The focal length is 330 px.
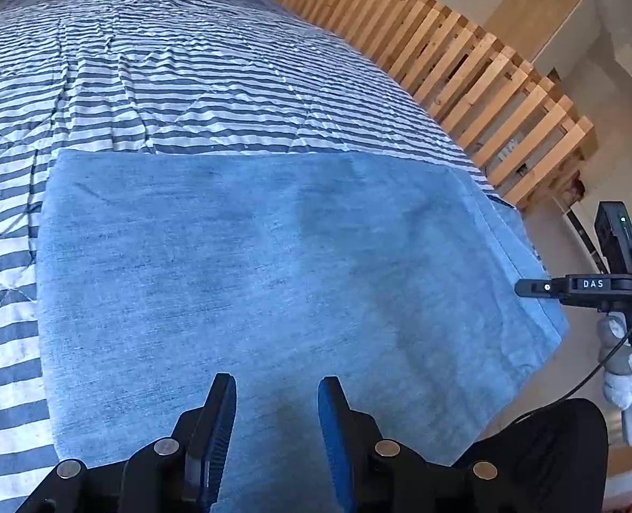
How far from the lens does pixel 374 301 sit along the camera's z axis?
212 millimetres

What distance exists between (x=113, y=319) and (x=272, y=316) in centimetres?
8.4

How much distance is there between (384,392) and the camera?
7.13 inches

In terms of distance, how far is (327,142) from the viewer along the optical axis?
0.361 metres

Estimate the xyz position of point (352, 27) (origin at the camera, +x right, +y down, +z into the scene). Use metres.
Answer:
(0.115, -0.606, 0.717)

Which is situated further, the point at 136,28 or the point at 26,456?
the point at 136,28

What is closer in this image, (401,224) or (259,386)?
(259,386)

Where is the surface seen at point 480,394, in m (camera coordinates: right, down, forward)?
(0.132, 0.101, 0.219)

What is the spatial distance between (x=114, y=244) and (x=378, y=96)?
1.853ft

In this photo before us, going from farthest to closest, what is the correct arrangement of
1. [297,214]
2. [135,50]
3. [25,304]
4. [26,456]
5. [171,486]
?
1. [135,50]
2. [297,214]
3. [25,304]
4. [26,456]
5. [171,486]

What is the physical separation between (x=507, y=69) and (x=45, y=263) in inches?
33.31

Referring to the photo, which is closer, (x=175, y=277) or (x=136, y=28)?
(x=175, y=277)

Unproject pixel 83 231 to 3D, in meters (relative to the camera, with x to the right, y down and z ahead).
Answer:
(-0.127, -0.018, 0.150)

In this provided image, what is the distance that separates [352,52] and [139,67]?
590 millimetres

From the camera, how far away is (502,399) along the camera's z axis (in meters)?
0.225

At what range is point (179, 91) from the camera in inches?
11.91

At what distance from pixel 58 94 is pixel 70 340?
268 millimetres

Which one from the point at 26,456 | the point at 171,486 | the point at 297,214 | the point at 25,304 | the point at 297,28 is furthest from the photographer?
the point at 297,28

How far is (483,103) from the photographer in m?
0.641

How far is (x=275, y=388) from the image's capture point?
0.156 meters

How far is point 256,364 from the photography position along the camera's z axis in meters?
0.159

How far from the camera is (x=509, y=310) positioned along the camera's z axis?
0.297m

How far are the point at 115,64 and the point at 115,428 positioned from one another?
0.383 metres
